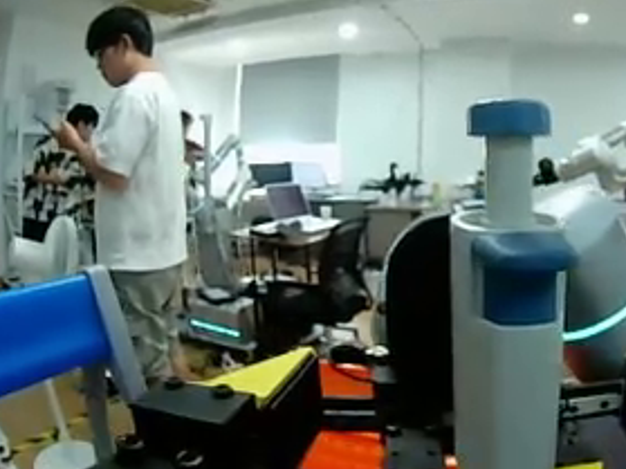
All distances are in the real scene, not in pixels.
1. Calculate the distance from the spot at (467,330) to the spot at (178,234).
1.5m
2. Estimate the distance between the camera and the spot at (467,330).
0.1m
3. Which of the two, the spot at (162,308) or the spot at (342,63), is further from the camera?
the spot at (342,63)
4. how far away is the spot at (400,48) from the camera in this shot
5.1m
5. So how far away from us is the spot at (178,234) in this picture?
1.5m
6. Not the pixel distance, the real one: how far is the spot at (342,63) from the spot at (461,66)?
1.5m
